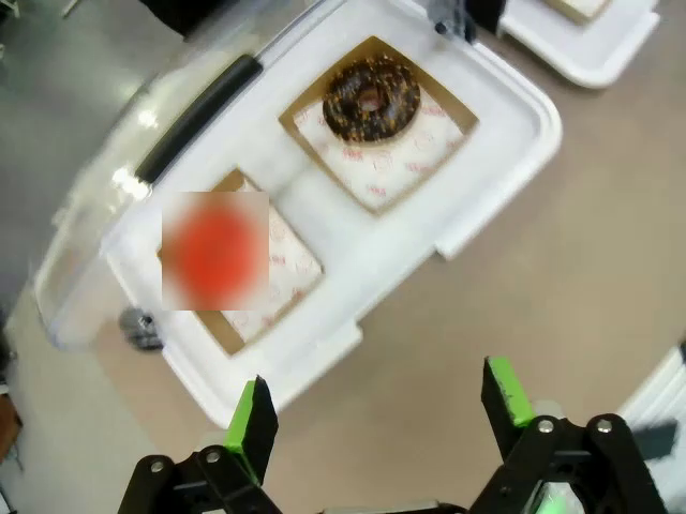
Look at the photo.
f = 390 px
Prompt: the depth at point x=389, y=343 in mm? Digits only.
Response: 357

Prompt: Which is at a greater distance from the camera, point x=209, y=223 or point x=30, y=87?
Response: point x=30, y=87

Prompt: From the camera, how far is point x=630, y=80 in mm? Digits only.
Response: 305

